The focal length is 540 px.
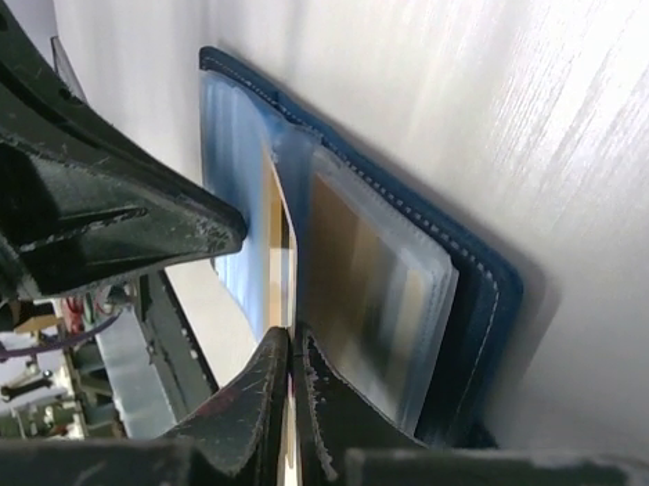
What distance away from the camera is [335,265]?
146 millimetres

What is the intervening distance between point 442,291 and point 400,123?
0.130 feet

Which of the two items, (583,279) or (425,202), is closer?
(583,279)

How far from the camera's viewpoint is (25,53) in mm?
191

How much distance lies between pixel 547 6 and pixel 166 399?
1.432ft

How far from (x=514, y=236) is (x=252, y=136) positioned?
9.9 centimetres

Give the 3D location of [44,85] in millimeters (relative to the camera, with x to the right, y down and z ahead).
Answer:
(-100, -56, 191)

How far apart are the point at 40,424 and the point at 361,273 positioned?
364.6cm

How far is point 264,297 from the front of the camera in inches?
7.39

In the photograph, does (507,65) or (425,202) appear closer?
(507,65)

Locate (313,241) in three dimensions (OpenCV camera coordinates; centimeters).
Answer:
(-0.3, 0.0, 15.4)

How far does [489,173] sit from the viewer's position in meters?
0.10

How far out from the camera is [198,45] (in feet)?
0.74

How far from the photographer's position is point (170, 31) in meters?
0.25

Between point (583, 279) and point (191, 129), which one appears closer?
point (583, 279)

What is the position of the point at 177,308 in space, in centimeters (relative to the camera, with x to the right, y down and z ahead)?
(-10.3, 4.6, 37.6)

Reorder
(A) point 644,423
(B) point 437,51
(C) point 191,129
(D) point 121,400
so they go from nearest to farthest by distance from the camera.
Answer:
(A) point 644,423 < (B) point 437,51 < (C) point 191,129 < (D) point 121,400

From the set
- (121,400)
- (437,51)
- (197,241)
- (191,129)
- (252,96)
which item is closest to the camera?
(437,51)

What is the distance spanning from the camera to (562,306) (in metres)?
0.10

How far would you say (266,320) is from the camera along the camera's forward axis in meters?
0.19

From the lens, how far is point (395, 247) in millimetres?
119

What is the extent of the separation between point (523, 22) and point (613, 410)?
6.6 centimetres

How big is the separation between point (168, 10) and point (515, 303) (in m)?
0.22
